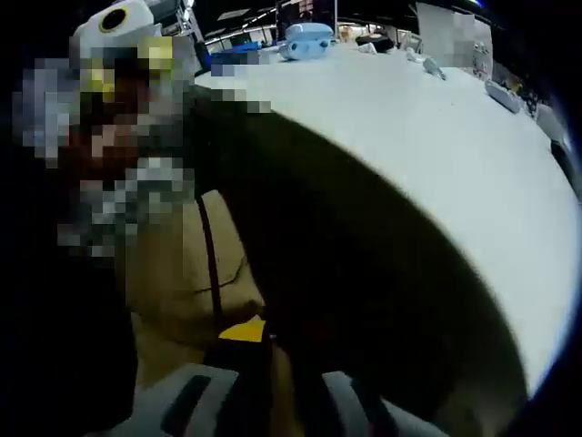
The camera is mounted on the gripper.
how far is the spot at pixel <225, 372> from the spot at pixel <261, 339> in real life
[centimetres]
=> ~3.4 cm.
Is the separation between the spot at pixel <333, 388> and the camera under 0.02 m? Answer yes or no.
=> No.
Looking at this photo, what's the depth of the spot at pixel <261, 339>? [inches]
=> ~3.3 in.
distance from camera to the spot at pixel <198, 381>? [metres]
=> ~0.044 m.
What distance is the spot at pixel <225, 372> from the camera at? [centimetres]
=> ~5.2 cm.
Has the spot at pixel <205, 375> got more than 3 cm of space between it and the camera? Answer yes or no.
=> Yes.
